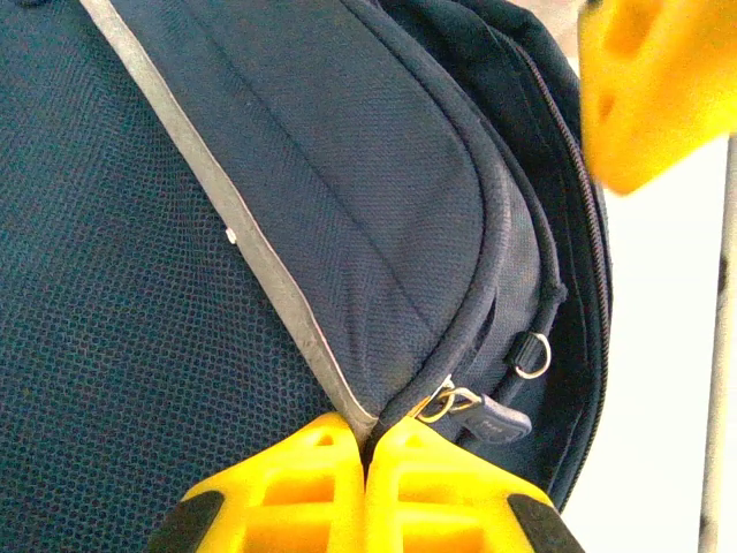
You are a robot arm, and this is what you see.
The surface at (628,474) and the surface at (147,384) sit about one hundred eighty millimetres from each other.
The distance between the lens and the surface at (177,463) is ninety-eight millimetres.
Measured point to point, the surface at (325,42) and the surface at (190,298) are seventy-two millimetres apart.
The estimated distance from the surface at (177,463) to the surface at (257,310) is thirty-seven millimetres.
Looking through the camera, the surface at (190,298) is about one hundred nine millimetres away.
